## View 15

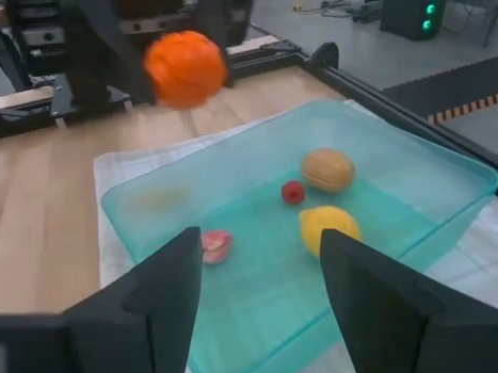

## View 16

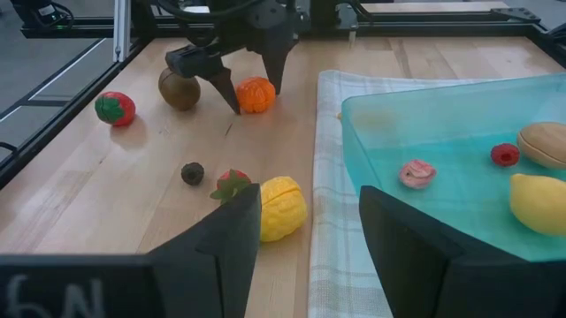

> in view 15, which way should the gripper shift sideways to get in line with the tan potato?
right
